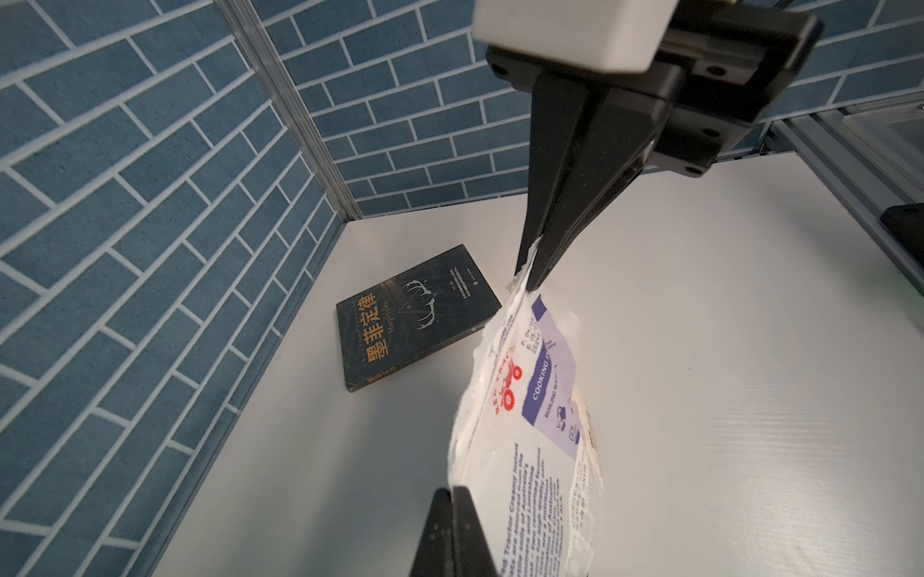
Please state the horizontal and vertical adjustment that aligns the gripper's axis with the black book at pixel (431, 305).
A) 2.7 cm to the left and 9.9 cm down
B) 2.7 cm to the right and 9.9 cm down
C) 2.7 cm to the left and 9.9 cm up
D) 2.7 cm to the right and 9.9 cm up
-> A) 2.7 cm to the left and 9.9 cm down
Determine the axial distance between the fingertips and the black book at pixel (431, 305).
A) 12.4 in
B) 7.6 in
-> A) 12.4 in
